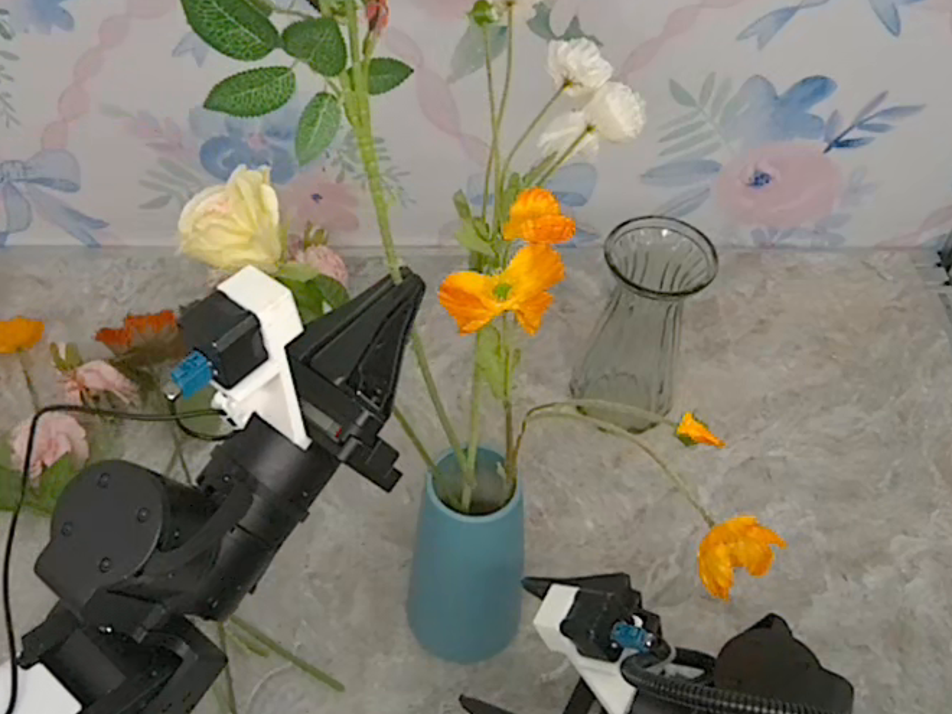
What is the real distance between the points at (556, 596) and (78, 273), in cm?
76.8
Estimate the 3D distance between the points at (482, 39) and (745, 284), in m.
0.415
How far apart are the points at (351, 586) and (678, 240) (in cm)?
43.0
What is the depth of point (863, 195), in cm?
121.3
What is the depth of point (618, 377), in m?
1.124
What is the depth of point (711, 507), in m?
1.032
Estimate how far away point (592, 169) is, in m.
1.193
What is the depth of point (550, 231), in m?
0.625
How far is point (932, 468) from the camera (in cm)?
105.7
